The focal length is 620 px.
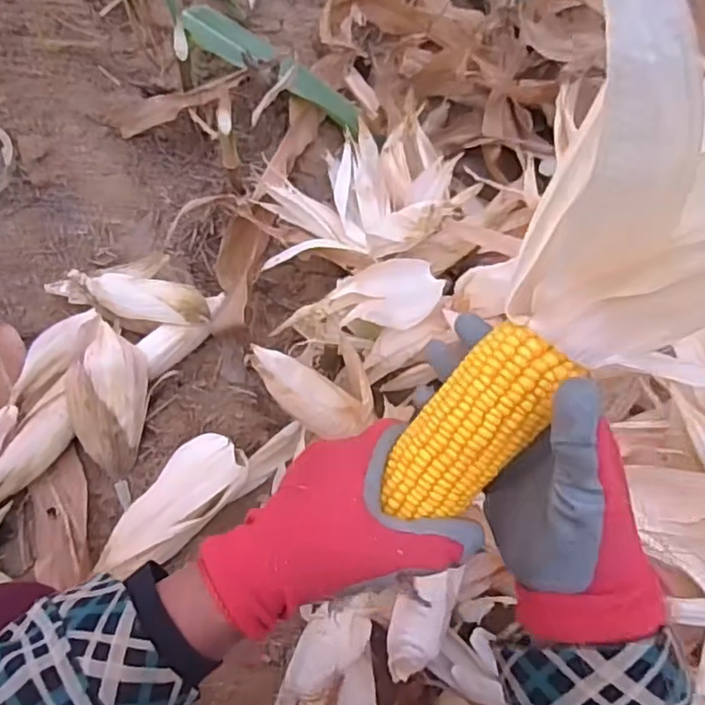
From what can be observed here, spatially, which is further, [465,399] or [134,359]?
[134,359]

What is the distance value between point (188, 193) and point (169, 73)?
0.29 m

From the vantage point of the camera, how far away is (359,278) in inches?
31.22

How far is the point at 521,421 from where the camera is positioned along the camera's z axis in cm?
30.3

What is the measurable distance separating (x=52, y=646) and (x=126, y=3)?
1.10m

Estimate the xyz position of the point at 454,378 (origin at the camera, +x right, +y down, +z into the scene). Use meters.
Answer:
(0.049, 0.015, 0.317)

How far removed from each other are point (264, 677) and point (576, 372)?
0.59 meters

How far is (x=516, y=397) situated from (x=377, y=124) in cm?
83.1

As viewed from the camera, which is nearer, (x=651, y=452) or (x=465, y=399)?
(x=465, y=399)

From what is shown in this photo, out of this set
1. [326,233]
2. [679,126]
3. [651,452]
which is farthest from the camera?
[326,233]

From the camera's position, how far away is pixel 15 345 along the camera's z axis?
826mm

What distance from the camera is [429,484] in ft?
1.02

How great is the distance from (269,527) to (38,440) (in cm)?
58.2

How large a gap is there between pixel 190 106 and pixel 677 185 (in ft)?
3.10

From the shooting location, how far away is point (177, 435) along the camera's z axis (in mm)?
799

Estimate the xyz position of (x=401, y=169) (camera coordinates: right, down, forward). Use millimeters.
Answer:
(62, -257, 910)

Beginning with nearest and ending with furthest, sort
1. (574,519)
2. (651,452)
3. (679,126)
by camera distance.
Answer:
(679,126) < (574,519) < (651,452)

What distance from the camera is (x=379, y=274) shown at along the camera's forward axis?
817mm

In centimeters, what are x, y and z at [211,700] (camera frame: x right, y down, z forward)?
(-16.6, 40.2, 68.5)

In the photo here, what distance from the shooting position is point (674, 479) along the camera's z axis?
67.1 centimetres

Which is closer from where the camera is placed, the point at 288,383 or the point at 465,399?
the point at 465,399

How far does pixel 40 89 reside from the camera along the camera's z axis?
108.9 cm

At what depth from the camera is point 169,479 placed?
2.447 feet
